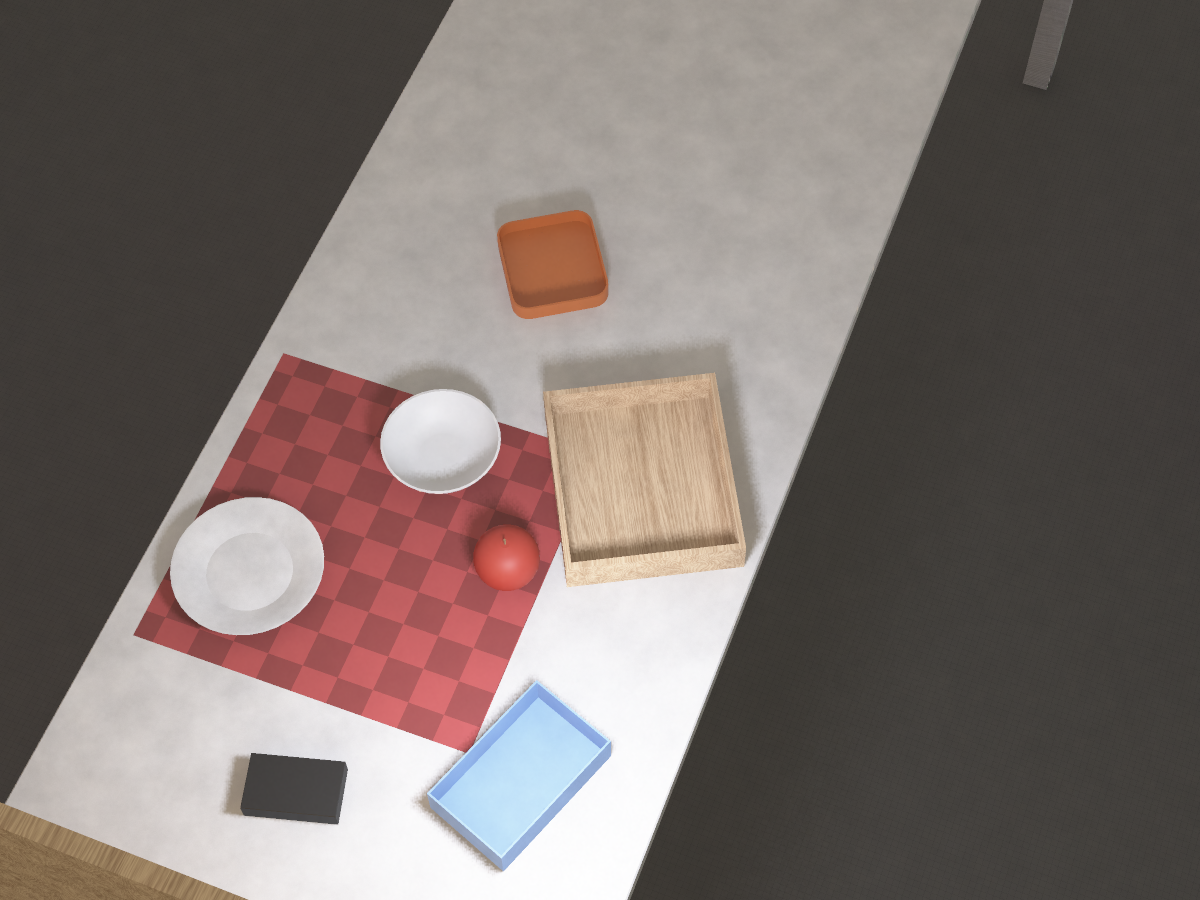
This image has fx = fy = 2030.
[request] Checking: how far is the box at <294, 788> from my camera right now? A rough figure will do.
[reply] Roughly 2.3m.
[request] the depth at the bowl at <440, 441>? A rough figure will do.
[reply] Roughly 2.5m.
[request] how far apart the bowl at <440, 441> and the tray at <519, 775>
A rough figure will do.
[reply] Roughly 0.4m.
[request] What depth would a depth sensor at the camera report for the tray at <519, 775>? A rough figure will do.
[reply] Roughly 2.3m.
